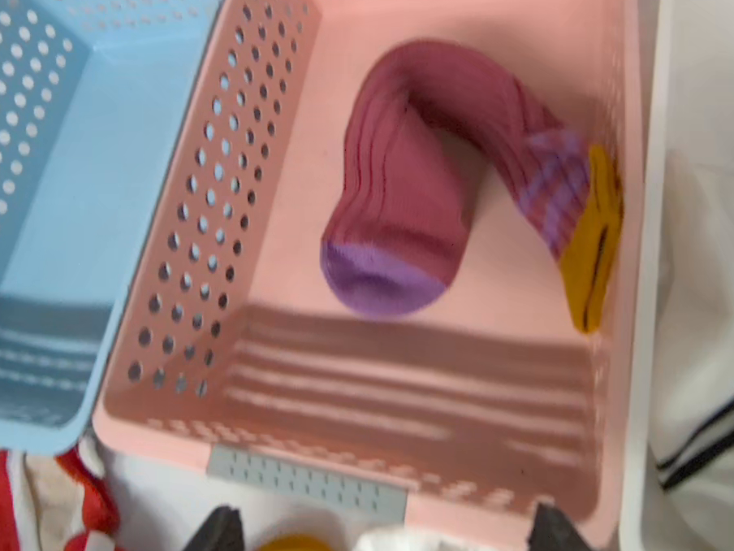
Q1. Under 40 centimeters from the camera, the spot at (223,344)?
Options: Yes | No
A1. Yes

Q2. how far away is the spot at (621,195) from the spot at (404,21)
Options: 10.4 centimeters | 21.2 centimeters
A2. 21.2 centimeters

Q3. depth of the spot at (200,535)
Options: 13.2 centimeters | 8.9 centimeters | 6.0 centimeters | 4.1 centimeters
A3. 8.9 centimeters

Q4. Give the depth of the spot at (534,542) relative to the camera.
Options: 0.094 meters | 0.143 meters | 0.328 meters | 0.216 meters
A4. 0.094 meters

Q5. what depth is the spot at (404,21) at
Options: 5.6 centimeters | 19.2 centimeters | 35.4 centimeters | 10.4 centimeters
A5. 35.4 centimeters

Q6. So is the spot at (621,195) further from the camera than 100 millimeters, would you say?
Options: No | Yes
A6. Yes

